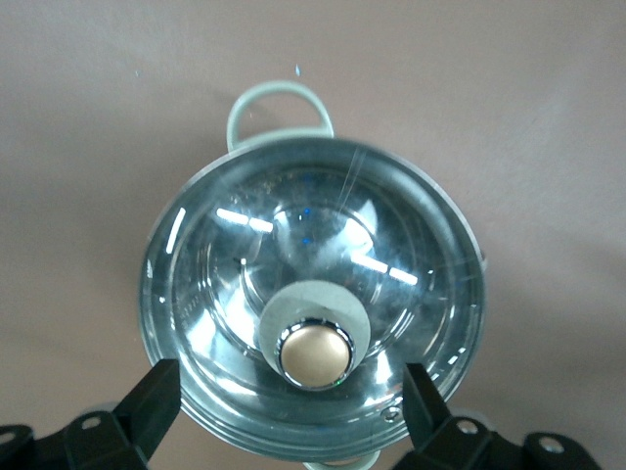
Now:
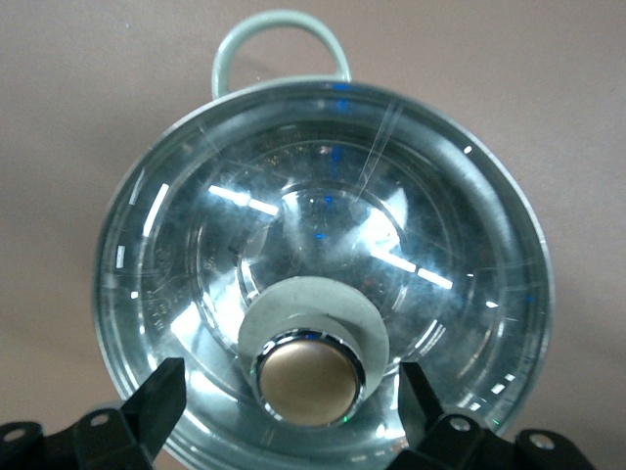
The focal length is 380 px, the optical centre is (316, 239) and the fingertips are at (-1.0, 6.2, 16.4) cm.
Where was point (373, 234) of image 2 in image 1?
[351, 241]
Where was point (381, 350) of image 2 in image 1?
[365, 330]
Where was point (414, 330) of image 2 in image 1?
[387, 318]
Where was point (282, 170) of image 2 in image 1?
[275, 194]
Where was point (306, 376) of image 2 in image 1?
[314, 352]
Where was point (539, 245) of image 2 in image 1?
[473, 249]
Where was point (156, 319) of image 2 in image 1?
[182, 320]
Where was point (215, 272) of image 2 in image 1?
[223, 280]
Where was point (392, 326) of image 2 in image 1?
[369, 316]
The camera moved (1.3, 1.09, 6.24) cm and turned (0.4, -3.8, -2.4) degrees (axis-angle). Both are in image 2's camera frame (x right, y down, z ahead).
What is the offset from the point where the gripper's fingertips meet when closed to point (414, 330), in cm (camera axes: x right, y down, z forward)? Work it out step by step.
In image 1: (387, 318)
Lens distortion: small
With the camera's turn undone = (387, 318) rotated by (-0.4, 3.8, 2.4) degrees = (410, 325)
Disparity in y = 325 - 330 = -5 px, too small to triangulate
Depth ≈ 27.0 cm
Right of the camera = (x - centre x) · depth / focal length = (414 - 316) · 27.0 / 380 = 7.0 cm
Down from the camera = (y - centre y) · depth / focal length = (330 - 239) · 27.0 / 380 = 6.5 cm
Offset = (right, down, depth) - fingertips = (7.0, 6.5, 27.0) - (-1.0, 6.2, 16.4) = (8.0, 0.3, 10.6) cm
Is that point where the fingertips would close? no
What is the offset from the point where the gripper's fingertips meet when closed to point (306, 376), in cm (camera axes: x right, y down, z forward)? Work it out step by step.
In image 1: (314, 352)
Lens distortion: small
With the camera's turn undone = (314, 352) rotated by (-0.4, 3.8, 2.4) degrees = (334, 355)
Disparity in x = 334 - 306 = 28 px
Pixels from centre = 334 - 316 = 18 px
Depth = (focal length · move right - pixels from centre · move ahead) / disparity = (380 · 1.3 - 18 · 6.24) / 28 = (494 - 112.32) / 28 = 381.68 / 28 = 13.6 cm
Right of the camera = (x - centre x) · depth / focal length = (306 - 316) · 13.6 / 380 = -0.4 cm
Down from the camera = (y - centre y) · depth / focal length = (376 - 239) · 13.6 / 380 = 4.9 cm
Offset = (right, down, depth) - fingertips = (-0.4, 4.9, 13.6) - (-1.0, 6.2, 16.4) = (0.6, -1.3, -2.8) cm
Is that point where the fingertips would close? maybe
